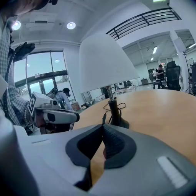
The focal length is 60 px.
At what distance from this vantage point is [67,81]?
359.1 centimetres

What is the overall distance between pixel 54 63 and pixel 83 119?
14.564 feet

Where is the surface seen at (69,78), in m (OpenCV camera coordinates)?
(-1.888, -1.251, 3.510)

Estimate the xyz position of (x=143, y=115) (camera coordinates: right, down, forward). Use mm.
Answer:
(243, 95, 251)

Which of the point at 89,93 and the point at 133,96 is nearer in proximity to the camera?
the point at 133,96

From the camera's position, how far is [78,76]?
382.2 cm

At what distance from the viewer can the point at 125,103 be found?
0.482m

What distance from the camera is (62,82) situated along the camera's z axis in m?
3.395

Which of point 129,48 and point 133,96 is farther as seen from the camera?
point 129,48

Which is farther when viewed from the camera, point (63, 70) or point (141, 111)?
point (63, 70)

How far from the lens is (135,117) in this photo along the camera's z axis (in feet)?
0.865

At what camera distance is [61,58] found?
3217 millimetres

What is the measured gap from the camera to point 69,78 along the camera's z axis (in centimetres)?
355.2

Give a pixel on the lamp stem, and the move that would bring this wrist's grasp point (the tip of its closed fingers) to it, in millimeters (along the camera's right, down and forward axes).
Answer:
[114,111], offset (66, 9, 125)

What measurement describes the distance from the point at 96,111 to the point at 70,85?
12.442 feet

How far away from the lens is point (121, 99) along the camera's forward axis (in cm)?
62.4

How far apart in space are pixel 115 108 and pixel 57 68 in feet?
14.486

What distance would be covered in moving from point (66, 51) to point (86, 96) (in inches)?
140.01
